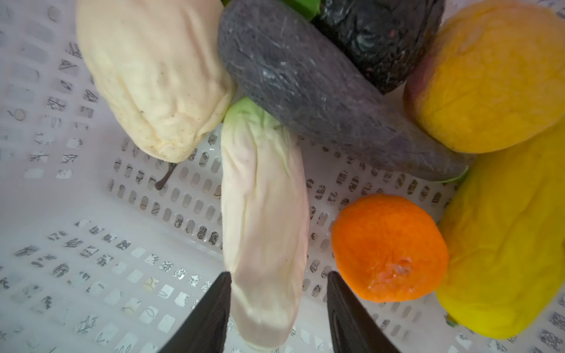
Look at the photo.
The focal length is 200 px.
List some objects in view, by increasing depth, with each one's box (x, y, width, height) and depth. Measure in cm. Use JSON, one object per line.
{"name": "dark purple eggplant", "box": [218, 0, 250, 181], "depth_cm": 7.8}
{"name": "cream colored vegetable", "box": [77, 0, 159, 162], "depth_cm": 7.9}
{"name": "dark purple eggplant", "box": [312, 0, 133, 94], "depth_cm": 7.9}
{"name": "orange tangerine", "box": [331, 194, 117, 108], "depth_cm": 9.8}
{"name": "cream colored vegetable", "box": [221, 97, 88, 254], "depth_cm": 10.0}

